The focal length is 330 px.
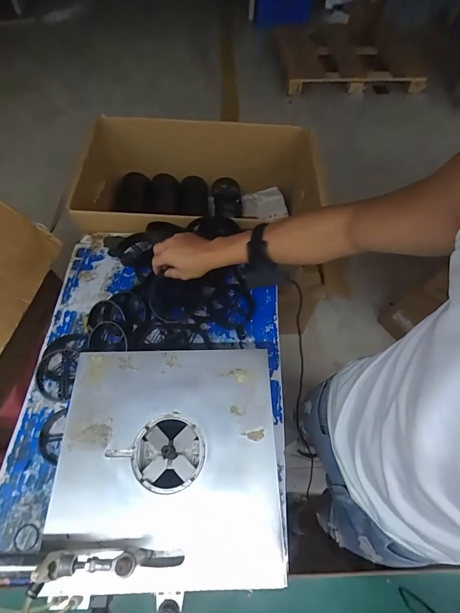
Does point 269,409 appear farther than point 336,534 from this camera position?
No

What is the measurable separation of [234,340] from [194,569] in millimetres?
402

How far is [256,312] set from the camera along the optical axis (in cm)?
74.0

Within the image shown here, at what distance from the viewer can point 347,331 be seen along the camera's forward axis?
61.06 inches

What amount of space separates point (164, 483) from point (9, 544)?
31.0 cm

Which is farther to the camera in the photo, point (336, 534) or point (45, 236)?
point (45, 236)

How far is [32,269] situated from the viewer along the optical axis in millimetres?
743

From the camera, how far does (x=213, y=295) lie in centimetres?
76.1

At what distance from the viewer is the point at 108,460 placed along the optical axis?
450 mm

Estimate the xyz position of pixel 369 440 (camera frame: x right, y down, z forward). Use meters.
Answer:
(0.184, 0.176, 0.429)

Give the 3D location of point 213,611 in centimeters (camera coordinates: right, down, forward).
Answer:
(-2.4, 44.9, 48.1)

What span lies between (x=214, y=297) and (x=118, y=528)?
0.47 metres

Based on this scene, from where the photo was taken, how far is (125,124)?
105.4 cm

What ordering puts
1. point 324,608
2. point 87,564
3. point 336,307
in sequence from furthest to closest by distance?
point 336,307, point 324,608, point 87,564

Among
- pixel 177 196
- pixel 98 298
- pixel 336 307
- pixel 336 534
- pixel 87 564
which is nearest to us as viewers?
pixel 87 564

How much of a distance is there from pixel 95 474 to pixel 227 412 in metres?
0.20

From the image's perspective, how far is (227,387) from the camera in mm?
500

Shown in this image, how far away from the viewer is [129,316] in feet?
2.33

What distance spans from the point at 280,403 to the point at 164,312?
0.31 meters

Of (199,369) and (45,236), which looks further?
(45,236)

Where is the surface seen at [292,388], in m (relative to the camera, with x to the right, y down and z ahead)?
(0.261, 0.344, 1.372)

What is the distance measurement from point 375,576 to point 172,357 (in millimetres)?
467

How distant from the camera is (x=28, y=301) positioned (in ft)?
2.37
